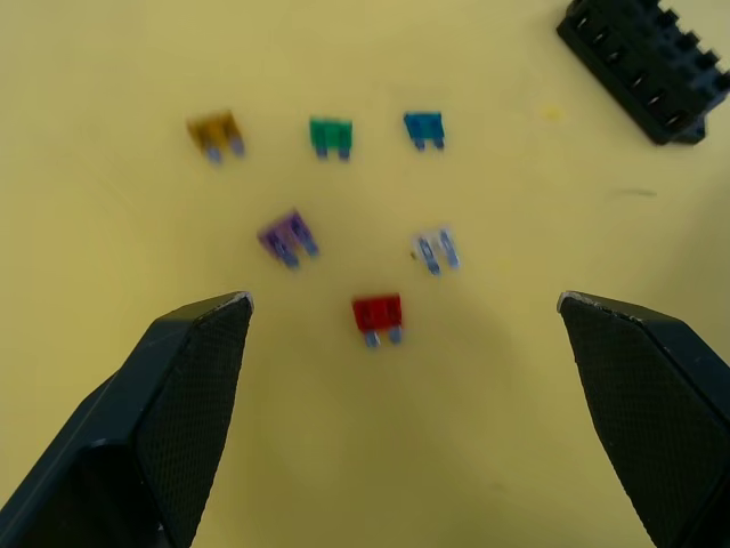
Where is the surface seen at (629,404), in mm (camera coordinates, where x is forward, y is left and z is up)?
(76, -47, -24)

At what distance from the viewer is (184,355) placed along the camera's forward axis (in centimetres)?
6.7

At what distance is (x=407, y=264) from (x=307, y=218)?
0.043 meters

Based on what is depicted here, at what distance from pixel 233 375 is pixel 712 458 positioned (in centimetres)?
8.0

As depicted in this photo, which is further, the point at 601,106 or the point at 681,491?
the point at 601,106

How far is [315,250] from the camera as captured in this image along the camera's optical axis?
6.74 inches

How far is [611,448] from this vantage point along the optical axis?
8.2 cm

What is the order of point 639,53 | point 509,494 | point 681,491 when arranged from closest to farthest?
point 681,491, point 509,494, point 639,53

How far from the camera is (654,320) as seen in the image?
0.245 ft

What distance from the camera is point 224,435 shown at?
86 millimetres

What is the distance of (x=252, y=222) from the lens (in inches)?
6.70

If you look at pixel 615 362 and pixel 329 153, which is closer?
pixel 615 362

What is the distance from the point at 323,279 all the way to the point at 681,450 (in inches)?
4.79

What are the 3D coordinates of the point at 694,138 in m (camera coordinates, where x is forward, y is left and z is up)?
(0.244, -0.187, 0.069)

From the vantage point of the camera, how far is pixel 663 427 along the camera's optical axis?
0.220 ft

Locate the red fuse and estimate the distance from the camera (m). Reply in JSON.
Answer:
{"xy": [376, 314], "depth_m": 0.164}

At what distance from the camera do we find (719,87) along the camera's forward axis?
231mm

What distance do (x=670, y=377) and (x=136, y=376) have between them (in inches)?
3.05
